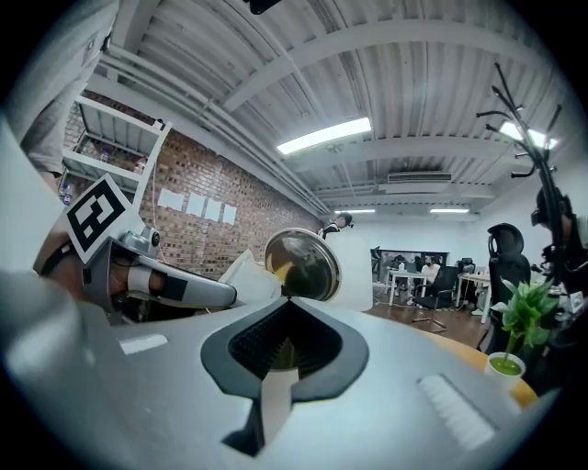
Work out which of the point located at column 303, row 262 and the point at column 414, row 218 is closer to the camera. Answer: the point located at column 303, row 262
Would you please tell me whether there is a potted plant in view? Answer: Yes, on the right.
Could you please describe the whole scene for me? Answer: This is a wide fisheye view of a large indoor workspace with a white corrugated ceiling, bright strip lights and a brick wall on the left. In the foreground is a grey gripper, with a shiny round metallic object beyond it and a second device bearing a black-and-white square marker to the left. Desks and chairs are visible in the background, and a potted green plant and a dark coat stand are on the right.
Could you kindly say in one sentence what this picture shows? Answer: It shows a fisheye view from a gripper facing a shiny round metallic object in an office-like room with a brick wall, desks and chairs.
